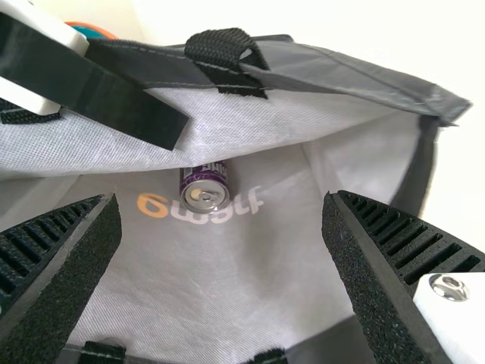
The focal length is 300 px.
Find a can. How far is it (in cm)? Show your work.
Location: (204, 187)
Edge pixels: (180, 191), (228, 185)
Size in pixels = √((228 − 180)² + (191 − 185)²) = 48 px
True size ≈ 5.3 cm
Distance = focal length × true size / size in pixels = 300 × 5.3 / 48 = 33.1 cm
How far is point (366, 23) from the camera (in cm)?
35.0
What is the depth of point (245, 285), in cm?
26.3
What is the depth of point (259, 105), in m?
0.162
